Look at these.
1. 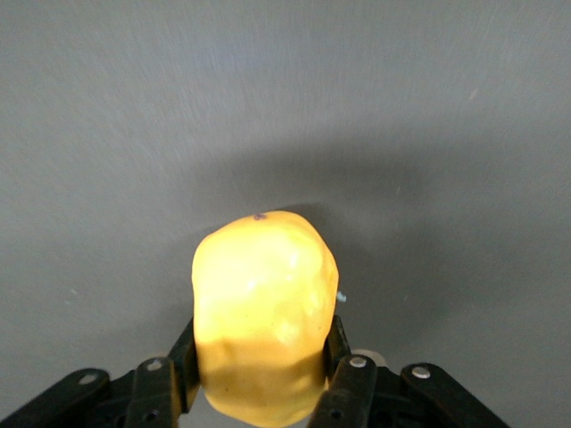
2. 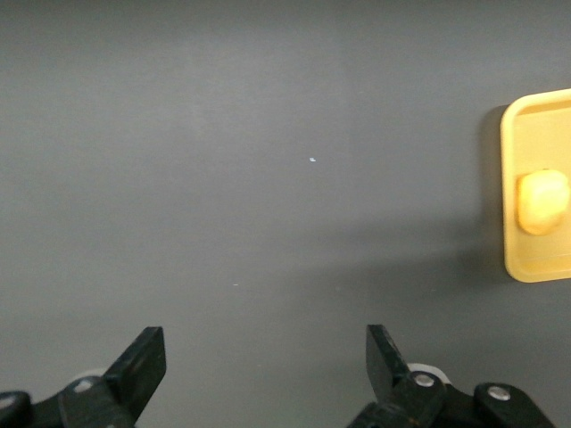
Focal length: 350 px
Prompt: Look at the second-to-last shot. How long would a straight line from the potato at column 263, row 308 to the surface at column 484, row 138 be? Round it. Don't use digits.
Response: twelve centimetres

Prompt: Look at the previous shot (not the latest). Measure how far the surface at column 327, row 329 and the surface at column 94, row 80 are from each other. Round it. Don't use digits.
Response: fourteen centimetres

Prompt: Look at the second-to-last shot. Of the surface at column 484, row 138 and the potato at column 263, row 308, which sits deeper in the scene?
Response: the surface at column 484, row 138

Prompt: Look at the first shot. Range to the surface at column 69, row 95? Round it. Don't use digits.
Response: fifteen centimetres

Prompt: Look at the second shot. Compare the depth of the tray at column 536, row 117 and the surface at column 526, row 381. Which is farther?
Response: the surface at column 526, row 381

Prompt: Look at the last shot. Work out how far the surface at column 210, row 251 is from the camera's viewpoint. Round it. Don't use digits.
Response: fifty-three centimetres

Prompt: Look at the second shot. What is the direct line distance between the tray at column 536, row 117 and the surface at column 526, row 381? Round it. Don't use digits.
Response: forty-one centimetres

